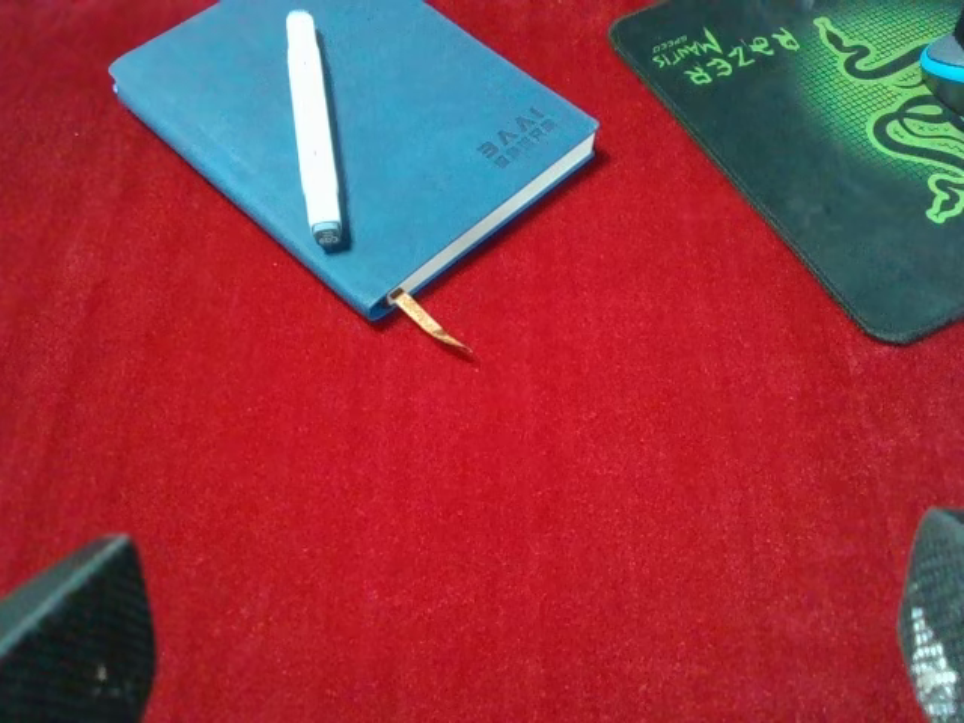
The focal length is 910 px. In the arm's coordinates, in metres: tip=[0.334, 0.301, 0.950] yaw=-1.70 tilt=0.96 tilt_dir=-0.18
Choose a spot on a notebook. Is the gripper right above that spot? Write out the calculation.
Notebook: at (454, 139)
Going straight down, the gripper lands: below the picture
Gap right in the picture ≈ -0.006 m
Gap up in the picture ≈ 0.292 m
Picture right, in the arm's axes = (cos(yaw), sin(yaw)) = (cos(-1.70), sin(-1.70)) = (-0.129, -0.992)
Picture up, in the arm's axes = (-sin(yaw), cos(yaw)) = (0.992, -0.129)
Move = gap right · picture right + gap up · picture up = -0.006 · (-0.129, -0.992) + 0.292 · (0.992, -0.129) = (0.290, -0.032) m
Goal = tip + move = (0.334, 0.301) + (0.290, -0.032) = (0.624, 0.269) m
Length of the move = √(0.290² + (-0.032)²) = 0.292 m
Lined up (within 0.02 m)? 0.292 ≥ 0.02, so no
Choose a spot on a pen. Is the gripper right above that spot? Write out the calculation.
Pen: at (306, 76)
Going straight down, the gripper lands: below the picture
Gap right in the picture ≈ -0.080 m
Gap up in the picture ≈ 0.326 m
Picture right, in the arm's axes = (cos(yaw), sin(yaw)) = (cos(-1.70), sin(-1.70)) = (-0.129, -0.992)
Picture up, in the arm's axes = (-sin(yaw), cos(yaw)) = (0.992, -0.129)
Move = gap right · picture right + gap up · picture up = -0.080 · (-0.129, -0.992) + 0.326 · (0.992, -0.129) = (0.334, 0.037) m
Goal = tip + move = (0.334, 0.301) + (0.334, 0.037) = (0.668, 0.338) m
Length of the move = √(0.334² + 0.037²) = 0.336 m
Lined up (within 0.02 m)? 0.336 ≥ 0.02, so no
